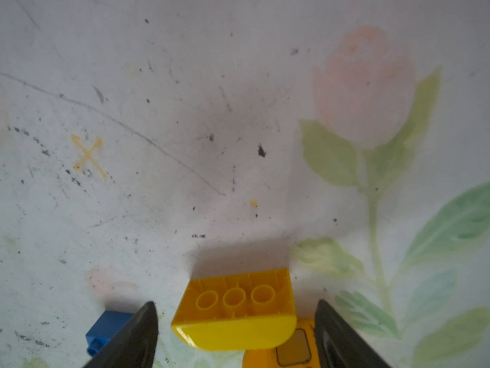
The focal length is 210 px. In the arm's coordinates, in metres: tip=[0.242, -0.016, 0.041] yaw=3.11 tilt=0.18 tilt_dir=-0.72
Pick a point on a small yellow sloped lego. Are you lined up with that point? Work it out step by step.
Small yellow sloped lego: at (236, 312)
Spot straight below the gripper: (244, 262)
Error right in the picture ≈ -0.002 m
Error up in the picture ≈ -0.008 m
Picture right, in the arm's axes = (cos(yaw), sin(yaw)) = (cos(3.11), sin(3.11)) = (-1.000, 0.032)
Picture up, in the arm's axes = (-sin(yaw), cos(yaw)) = (-0.032, -1.000)
Move = error right × picture right + error up × picture up = -0.002 × (-1.000, 0.032) + (-0.008) × (-0.032, -1.000) = (0.002, 0.008) m
Goal = tip + move = (0.242, -0.016) + (0.002, 0.008) = (0.244, -0.008) m
Distance to move = √(0.002² + 0.008²) = 0.008 m
Lined up (within 0.02 m)? 0.008 < 0.02, so yes
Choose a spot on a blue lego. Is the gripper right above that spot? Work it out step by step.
Blue lego: at (109, 323)
Spot straight below the gripper: (244, 262)
Error right in the picture ≈ -0.093 m
Error up in the picture ≈ -0.049 m
Picture right, in the arm's axes = (cos(yaw), sin(yaw)) = (cos(3.11), sin(3.11)) = (-1.000, 0.032)
Picture up, in the arm's axes = (-sin(yaw), cos(yaw)) = (-0.032, -1.000)
Move = error right × picture right + error up × picture up = -0.093 × (-1.000, 0.032) + (-0.049) × (-0.032, -1.000) = (0.095, 0.046) m
Goal = tip + move = (0.242, -0.016) + (0.095, 0.046) = (0.337, 0.030) m
Distance to move = √(0.095² + 0.046²) = 0.106 m
Lined up (within 0.02 m)? 0.106 ≥ 0.02, so no
